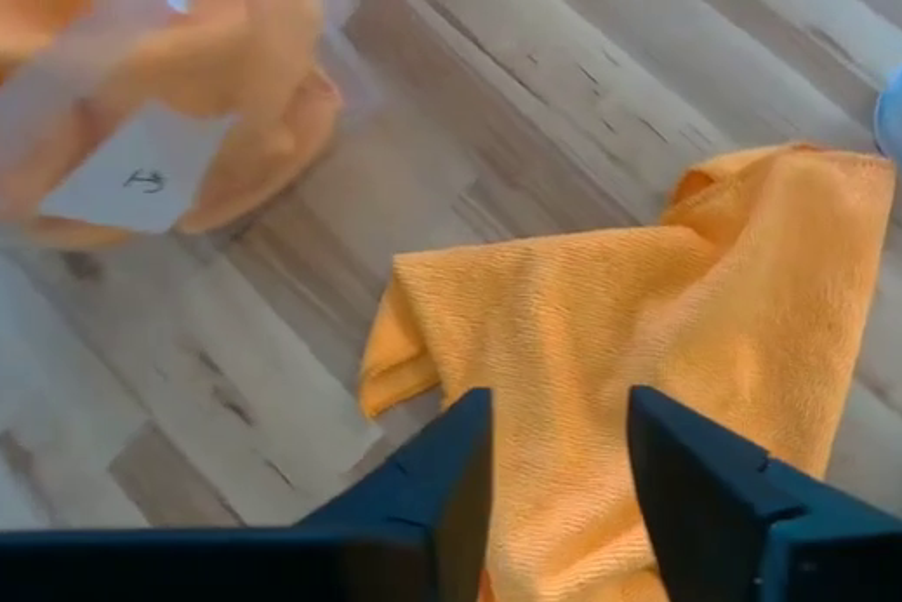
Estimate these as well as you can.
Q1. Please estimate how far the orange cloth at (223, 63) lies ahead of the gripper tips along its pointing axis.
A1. 0.130 m in the pointing direction.

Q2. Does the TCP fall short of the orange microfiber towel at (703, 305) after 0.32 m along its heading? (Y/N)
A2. N

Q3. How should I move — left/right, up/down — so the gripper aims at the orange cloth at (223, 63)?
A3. Adjust 0.118 m left and 0.070 m up.

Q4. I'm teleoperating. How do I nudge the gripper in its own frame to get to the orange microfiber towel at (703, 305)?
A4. Move 0.070 m right, 0.025 m down and 0.131 m forward.

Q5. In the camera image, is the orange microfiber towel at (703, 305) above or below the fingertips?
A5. The orange microfiber towel at (703, 305) appears above the fingertips in the camera image.

